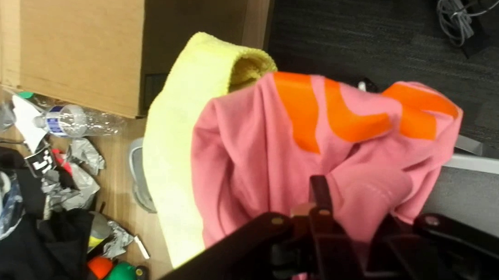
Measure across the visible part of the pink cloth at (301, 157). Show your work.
True size ≈ 12.6 cm
Edge pixels: (191, 160), (452, 153)
Size in pixels = √((452 − 191)² + (160 − 153)²) = 261 px
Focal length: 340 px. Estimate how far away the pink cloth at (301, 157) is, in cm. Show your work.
Distance from the camera = focal length × true size ÷ size in pixels = 340 × 12.6 ÷ 261 = 16.4 cm
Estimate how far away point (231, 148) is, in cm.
16.7
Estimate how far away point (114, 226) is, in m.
0.75
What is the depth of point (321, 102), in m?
0.16
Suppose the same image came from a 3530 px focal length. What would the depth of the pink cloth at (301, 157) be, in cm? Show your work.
Distance from the camera = focal length × true size ÷ size in pixels = 3530 × 12.6 ÷ 261 = 170.4 cm
